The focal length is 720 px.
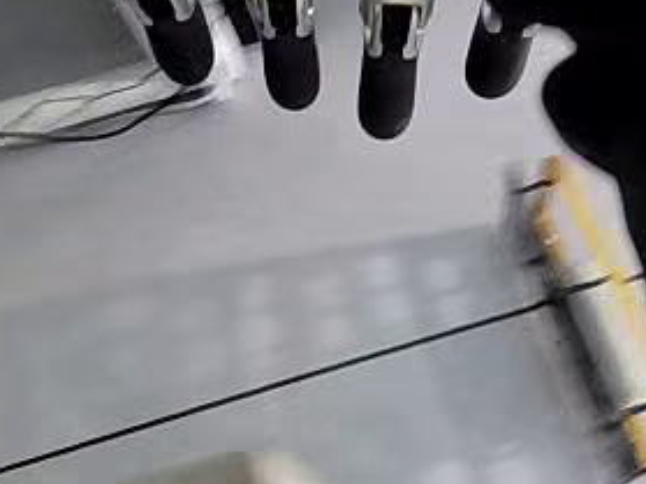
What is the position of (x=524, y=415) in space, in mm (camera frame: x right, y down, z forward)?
(195, 167, 705)

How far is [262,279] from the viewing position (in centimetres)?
80.4

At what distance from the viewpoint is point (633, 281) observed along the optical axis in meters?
0.637

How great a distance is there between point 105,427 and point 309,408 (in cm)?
20.9

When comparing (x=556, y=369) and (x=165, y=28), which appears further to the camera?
(x=556, y=369)

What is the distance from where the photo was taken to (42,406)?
778 mm

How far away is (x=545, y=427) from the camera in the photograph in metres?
0.698

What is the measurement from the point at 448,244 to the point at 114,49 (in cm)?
51.3

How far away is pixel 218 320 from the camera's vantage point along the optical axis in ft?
2.594

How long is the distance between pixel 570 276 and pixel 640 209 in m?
0.649

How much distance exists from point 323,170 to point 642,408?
0.422 m

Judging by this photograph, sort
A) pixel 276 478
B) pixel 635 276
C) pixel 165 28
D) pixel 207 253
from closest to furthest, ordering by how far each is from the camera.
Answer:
pixel 165 28, pixel 276 478, pixel 635 276, pixel 207 253

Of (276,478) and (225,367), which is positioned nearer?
(276,478)

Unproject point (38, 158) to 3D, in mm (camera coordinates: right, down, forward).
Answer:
(-354, -105, 912)

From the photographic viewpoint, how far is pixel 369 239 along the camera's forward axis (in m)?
0.808

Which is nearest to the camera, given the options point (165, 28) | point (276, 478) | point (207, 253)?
point (165, 28)

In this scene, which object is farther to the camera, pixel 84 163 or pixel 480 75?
pixel 84 163

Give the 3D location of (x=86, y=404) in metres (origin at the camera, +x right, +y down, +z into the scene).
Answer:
(-0.244, 0.166, 0.773)

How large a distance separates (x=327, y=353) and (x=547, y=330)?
22.7 centimetres

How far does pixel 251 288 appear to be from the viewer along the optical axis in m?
0.801

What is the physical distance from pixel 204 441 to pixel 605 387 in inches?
15.45

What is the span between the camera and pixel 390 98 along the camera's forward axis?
0.183 metres

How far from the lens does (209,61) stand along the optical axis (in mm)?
169
